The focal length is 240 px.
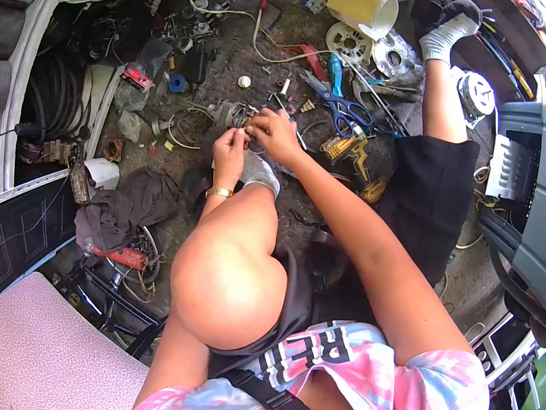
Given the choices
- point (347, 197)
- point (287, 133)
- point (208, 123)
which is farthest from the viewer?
point (208, 123)

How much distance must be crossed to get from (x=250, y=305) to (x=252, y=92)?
53.1 centimetres

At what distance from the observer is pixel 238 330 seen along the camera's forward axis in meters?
0.199

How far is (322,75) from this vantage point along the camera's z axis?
1.720ft

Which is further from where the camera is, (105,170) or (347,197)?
(105,170)

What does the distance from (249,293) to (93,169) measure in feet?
2.197

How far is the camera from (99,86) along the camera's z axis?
51.6cm

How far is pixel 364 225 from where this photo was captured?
1.119 feet

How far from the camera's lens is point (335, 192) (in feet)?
1.261

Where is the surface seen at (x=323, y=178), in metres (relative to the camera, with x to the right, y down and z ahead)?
(0.085, -0.045, 0.395)

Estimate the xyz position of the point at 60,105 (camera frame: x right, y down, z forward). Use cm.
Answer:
(-57.2, -28.3, 42.0)

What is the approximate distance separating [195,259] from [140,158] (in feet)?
2.027

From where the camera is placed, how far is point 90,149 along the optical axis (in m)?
0.613

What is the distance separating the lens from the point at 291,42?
1.699ft

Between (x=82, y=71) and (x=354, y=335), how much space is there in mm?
885

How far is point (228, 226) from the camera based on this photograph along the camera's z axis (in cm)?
25.1

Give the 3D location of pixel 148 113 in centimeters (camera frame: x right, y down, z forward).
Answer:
(-36.5, -27.8, 61.0)

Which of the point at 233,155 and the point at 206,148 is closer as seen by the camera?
the point at 233,155

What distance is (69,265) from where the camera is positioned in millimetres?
955

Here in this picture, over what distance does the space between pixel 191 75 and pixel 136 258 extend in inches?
22.55

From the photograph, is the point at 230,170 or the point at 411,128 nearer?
the point at 230,170

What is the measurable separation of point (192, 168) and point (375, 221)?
0.495 meters

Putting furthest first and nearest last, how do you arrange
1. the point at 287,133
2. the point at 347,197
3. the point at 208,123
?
the point at 208,123 > the point at 287,133 > the point at 347,197
